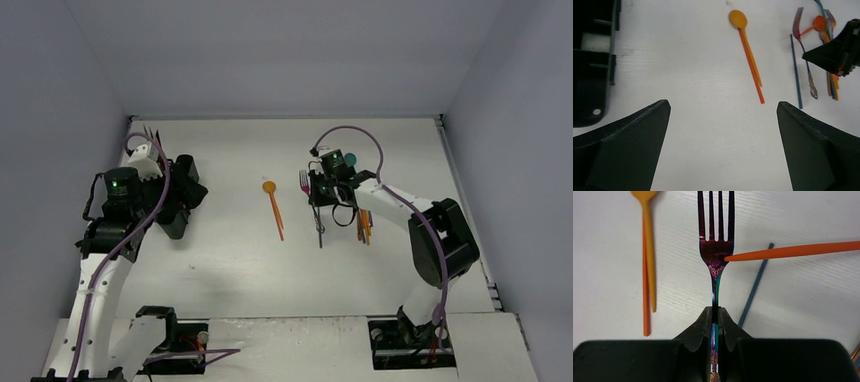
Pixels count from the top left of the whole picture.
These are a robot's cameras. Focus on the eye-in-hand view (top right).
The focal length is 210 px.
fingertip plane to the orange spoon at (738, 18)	30.2 centimeters
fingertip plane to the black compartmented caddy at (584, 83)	10.8 centimeters
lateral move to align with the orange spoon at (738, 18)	2.0 centimeters right
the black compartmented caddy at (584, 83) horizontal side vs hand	left
